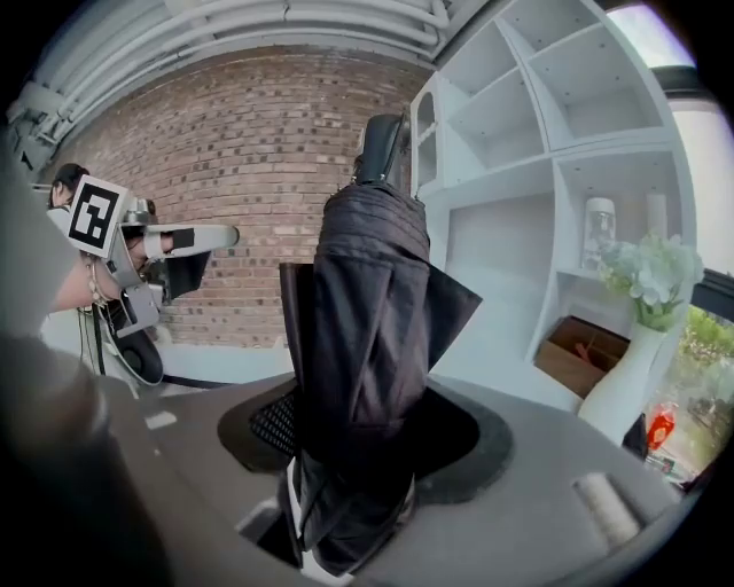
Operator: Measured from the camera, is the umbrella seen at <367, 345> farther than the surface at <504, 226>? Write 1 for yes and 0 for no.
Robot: 0
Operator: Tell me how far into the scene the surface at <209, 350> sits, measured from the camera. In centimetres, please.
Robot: 88.3 cm
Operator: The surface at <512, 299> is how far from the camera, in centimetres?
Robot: 57.3 cm
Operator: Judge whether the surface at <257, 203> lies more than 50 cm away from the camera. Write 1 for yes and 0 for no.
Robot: 1
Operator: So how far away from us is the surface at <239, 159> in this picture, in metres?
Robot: 0.672 m
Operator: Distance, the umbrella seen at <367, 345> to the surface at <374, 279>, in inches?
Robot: 1.1 in
